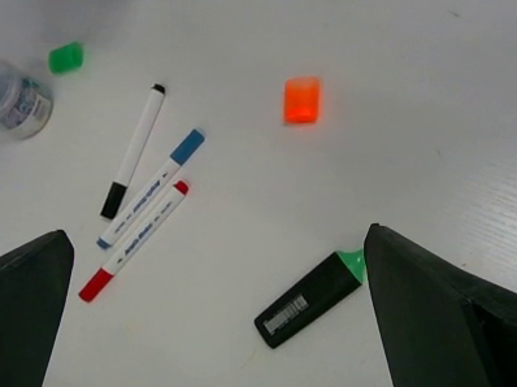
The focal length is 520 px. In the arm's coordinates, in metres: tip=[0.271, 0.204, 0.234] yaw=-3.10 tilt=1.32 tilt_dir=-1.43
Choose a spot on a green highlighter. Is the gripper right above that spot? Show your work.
Green highlighter: at (329, 283)
Going straight down, the gripper lands at: (357, 328)
Error right in the image: about -0.012 m
Error up in the image: about 0.027 m
Image right, in the arm's axes = (cos(yaw), sin(yaw)) = (cos(-3.10), sin(-3.10)) = (-0.999, -0.042)
Image up, in the arm's axes = (-sin(yaw), cos(yaw)) = (0.042, -0.999)
Move = error right * image right + error up * image up = -0.012 * (-0.999, -0.042) + 0.027 * (0.042, -0.999) = (0.013, -0.026) m
Target = tip + move = (0.271, 0.204) + (0.013, -0.026) = (0.284, 0.178) m
Distance to move = sqrt(0.013^2 + (-0.026)^2) = 0.029 m
Lined up (within 0.02 m)? 0.029 >= 0.02, so no
